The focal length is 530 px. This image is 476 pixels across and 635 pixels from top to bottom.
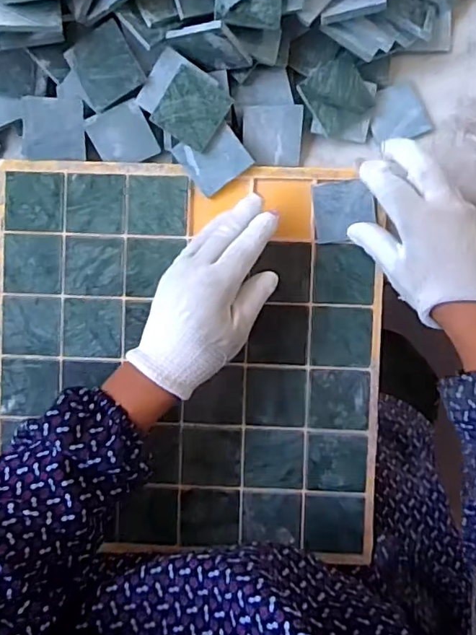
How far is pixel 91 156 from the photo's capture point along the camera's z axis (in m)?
0.453

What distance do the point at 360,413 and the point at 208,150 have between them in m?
0.250

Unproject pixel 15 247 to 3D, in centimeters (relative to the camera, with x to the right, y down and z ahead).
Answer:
(-19.3, -6.1, 45.0)

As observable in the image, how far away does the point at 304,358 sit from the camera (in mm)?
449

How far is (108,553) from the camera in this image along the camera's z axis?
1.446ft

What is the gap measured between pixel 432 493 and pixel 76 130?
466 millimetres

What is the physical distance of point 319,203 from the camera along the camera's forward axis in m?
0.443

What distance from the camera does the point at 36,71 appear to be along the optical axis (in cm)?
43.0

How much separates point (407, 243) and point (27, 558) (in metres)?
0.326

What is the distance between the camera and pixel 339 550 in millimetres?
455

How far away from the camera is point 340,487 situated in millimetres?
451

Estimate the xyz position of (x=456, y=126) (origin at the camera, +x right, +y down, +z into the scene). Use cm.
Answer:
(18.7, -16.4, 45.9)

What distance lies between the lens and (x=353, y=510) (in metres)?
0.452

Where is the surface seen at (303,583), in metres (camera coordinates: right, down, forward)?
(0.045, 0.182, 0.368)

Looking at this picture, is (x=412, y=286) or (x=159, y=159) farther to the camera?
(x=159, y=159)

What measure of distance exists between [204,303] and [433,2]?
12.84 inches

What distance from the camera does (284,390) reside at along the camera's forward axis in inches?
17.67

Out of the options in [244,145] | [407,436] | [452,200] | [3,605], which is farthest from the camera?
[407,436]

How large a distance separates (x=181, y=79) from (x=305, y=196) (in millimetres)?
137

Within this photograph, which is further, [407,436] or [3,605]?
[407,436]

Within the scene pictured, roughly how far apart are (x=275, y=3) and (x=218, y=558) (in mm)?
394

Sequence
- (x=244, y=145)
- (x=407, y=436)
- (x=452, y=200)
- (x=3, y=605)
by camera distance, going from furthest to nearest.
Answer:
(x=407, y=436) → (x=244, y=145) → (x=452, y=200) → (x=3, y=605)

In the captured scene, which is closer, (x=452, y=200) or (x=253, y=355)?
(x=452, y=200)
